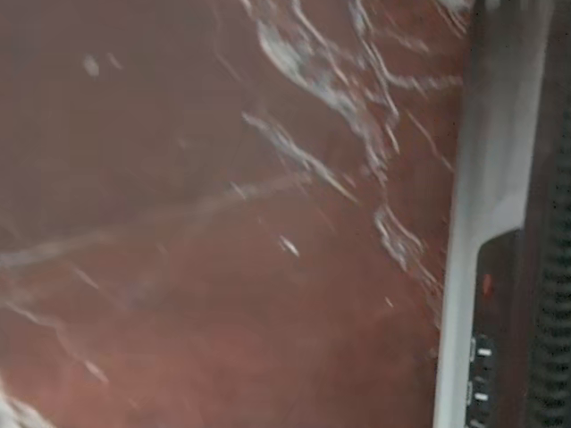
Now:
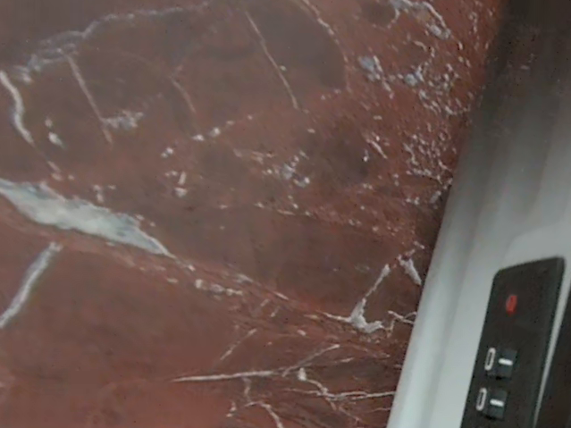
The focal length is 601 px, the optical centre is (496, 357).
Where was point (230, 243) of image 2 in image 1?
out of view
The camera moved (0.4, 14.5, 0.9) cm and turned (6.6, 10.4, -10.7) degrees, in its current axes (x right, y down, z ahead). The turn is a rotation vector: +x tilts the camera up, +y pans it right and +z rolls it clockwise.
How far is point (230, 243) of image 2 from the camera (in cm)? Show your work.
In image 1: out of view, so can't triangulate
Depth by eye ≈ 16.3 cm
